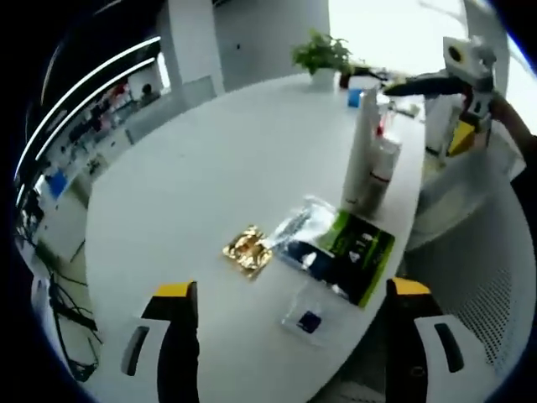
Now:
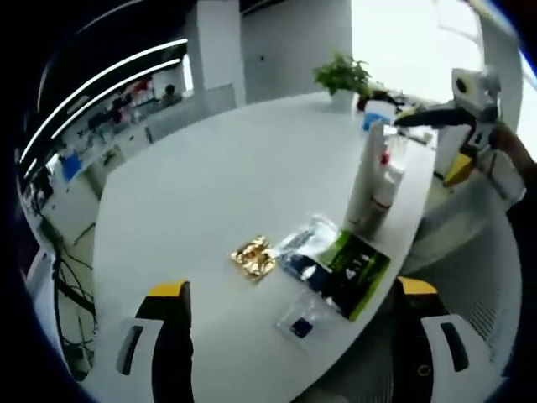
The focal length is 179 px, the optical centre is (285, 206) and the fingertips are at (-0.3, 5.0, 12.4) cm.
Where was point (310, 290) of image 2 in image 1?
[313, 279]
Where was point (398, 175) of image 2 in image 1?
[396, 147]
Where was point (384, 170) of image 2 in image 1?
[379, 142]
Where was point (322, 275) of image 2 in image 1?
[324, 262]
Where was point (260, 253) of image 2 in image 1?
[253, 244]
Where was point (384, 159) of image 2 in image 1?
[379, 131]
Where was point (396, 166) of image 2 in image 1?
[391, 138]
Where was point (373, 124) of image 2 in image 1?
[365, 94]
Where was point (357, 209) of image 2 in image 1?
[354, 187]
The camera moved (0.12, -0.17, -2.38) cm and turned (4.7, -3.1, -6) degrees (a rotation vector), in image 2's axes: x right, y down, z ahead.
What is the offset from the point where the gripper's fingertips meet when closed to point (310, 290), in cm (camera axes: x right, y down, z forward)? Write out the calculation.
Match in image 1: (313, 279)
Lens distortion: too large to triangulate
Depth by eye ≈ 22.0 cm
Right of the camera ≈ 3.5 cm
Down from the camera ≈ 11.2 cm
Offset = (right, down, depth) - fingertips = (3.5, 11.2, 22.0) - (-0.3, 5.0, 12.4) = (3.8, 6.2, 9.6) cm
Between the fingers? no
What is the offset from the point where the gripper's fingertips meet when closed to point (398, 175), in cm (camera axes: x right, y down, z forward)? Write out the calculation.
Match in image 1: (396, 147)
Lens distortion: too large to triangulate
Depth by eye ≈ 19.9 cm
Right of the camera ≈ 15.1 cm
Down from the camera ≈ -4.1 cm
Offset = (right, down, depth) - fingertips = (15.1, -4.1, 19.9) - (-0.3, 5.0, 12.4) = (15.4, -9.1, 7.5) cm
Between the fingers? no
